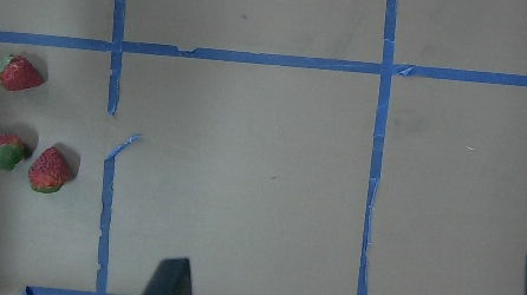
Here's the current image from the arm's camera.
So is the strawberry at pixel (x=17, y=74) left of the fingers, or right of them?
left
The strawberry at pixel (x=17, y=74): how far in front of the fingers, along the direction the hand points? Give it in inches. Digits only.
12.2
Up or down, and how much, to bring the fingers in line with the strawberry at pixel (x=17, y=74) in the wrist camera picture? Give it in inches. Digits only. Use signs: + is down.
-0.9
